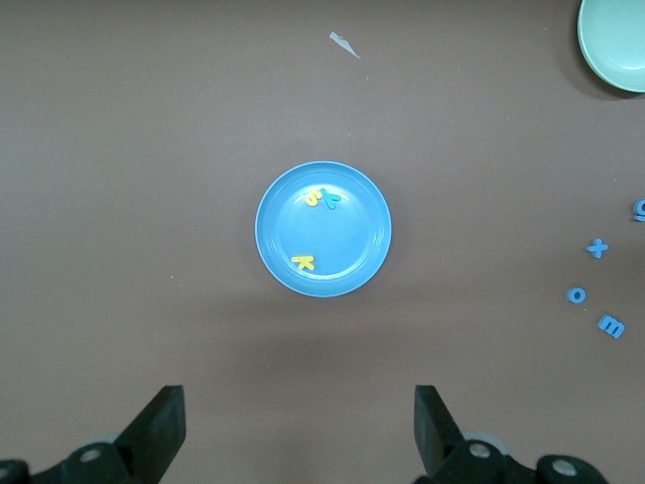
Q1. Say which is more distant from the camera: the spot at <170, 447> or the spot at <275, 96>.
A1. The spot at <275, 96>.

Q2. How far is the spot at <136, 303> from where the picture was taken in centimetres?
A2. Approximately 59.6 cm.

Q3. How far is the spot at <136, 303> from the spot at <584, 79> in centimetres?
A3. Approximately 75.2 cm.

Q4. what is distance of the spot at <110, 145> to the camera
Give it in centimetres.
A4. Approximately 57.1 cm.

Q5. I need to know: is the spot at <584, 79> over 80 cm from the camera?
A5. No.

Q6. What's the range from the camera to the spot at <17, 288> in centimetres?
A6. Approximately 59.0 cm.

Q7. So is the spot at <532, 119> further from the camera than 20 cm, would you say?
A7. Yes.

